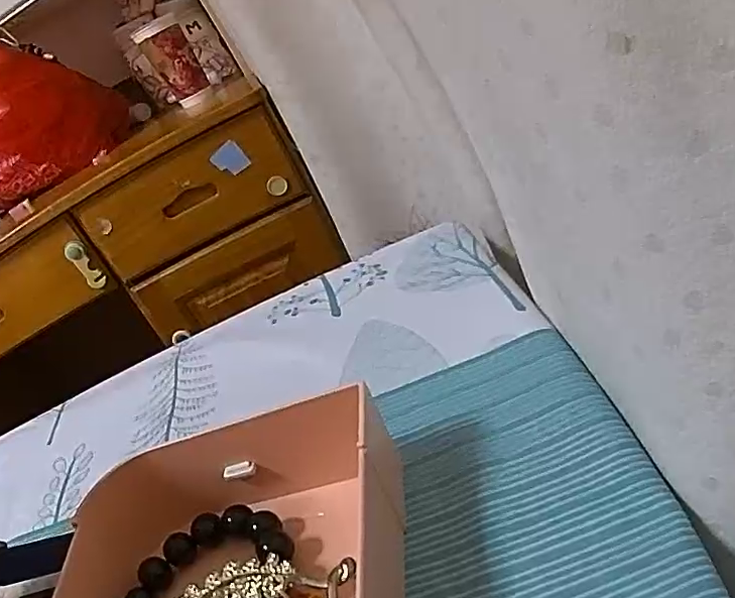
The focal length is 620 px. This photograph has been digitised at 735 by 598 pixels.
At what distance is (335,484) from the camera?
0.846ft

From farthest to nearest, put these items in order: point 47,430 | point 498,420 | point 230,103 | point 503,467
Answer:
1. point 230,103
2. point 47,430
3. point 498,420
4. point 503,467

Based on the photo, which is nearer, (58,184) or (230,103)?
(230,103)

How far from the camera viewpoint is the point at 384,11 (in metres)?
0.365

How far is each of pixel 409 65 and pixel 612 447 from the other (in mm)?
268

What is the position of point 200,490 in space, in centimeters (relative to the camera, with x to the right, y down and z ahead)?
(-7.4, 8.5, 25.7)

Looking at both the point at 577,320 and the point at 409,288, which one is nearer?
the point at 577,320

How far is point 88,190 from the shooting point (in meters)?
0.876

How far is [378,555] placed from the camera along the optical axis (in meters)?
0.184

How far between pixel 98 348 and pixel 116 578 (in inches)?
33.77

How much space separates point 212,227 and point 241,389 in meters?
0.639

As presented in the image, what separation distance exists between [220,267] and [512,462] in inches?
31.85

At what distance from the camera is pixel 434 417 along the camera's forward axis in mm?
280

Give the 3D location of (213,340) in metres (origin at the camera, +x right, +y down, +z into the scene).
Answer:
(-0.108, 0.028, 0.425)

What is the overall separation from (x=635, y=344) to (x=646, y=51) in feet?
0.362

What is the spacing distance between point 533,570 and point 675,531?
5.5 cm

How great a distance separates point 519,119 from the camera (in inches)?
7.98

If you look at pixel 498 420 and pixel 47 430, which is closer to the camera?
pixel 498 420

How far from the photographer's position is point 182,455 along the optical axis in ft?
0.818

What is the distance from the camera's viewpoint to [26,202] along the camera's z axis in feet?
3.374

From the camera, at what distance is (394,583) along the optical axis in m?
0.193

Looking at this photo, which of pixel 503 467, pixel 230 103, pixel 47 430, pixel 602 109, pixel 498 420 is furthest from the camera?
pixel 230 103

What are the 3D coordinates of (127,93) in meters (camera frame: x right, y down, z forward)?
(-0.500, -0.486, 1.265)
